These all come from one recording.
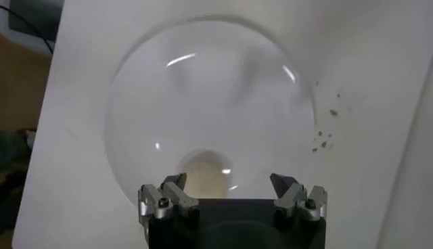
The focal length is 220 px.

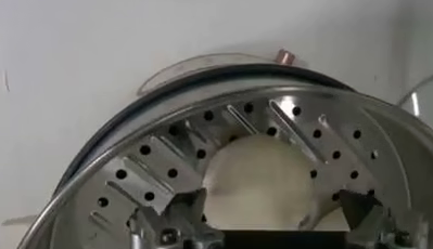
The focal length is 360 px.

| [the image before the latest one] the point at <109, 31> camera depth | 0.322 m |
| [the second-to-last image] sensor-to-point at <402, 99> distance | 0.383 m |
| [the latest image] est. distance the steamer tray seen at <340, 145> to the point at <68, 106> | 0.265 m |
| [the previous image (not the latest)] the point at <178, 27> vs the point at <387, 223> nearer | The point at <178, 27> |
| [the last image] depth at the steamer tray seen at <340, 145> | 0.262 m |
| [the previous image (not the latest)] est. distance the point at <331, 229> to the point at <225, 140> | 0.253 m |
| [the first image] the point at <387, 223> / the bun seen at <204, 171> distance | 0.347 m |
